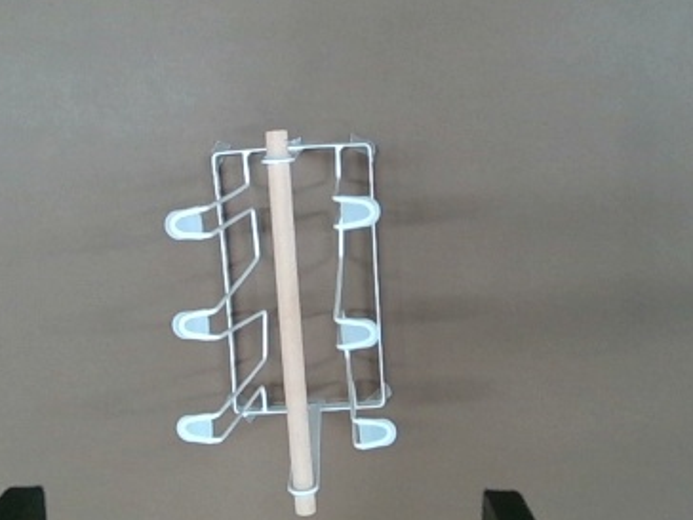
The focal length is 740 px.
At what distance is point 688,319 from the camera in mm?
644

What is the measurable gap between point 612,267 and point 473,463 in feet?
0.69

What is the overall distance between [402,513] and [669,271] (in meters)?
0.32

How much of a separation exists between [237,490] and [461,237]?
0.996 feet

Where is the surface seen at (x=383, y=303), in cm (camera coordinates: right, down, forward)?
(3.1, 3.8, 63.8)

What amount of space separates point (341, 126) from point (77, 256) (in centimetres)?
25.3

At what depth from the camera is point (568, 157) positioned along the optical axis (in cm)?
61.8

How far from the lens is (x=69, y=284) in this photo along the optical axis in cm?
63.1

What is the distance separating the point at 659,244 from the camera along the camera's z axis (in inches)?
24.90

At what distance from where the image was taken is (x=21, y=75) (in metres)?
0.60

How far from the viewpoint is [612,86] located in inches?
23.98

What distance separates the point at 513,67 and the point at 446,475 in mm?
357

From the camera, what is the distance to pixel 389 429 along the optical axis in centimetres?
49.0

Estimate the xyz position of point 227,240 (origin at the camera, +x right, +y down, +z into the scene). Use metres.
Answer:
(-0.102, -0.016, 0.627)

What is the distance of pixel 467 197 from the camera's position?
62.3cm

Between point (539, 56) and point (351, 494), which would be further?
point (351, 494)

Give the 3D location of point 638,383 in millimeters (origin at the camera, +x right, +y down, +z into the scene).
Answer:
(254, 108, 654)

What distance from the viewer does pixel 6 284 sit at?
630 mm

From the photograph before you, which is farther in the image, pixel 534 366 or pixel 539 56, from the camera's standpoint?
pixel 534 366

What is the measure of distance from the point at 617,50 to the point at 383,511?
0.44m
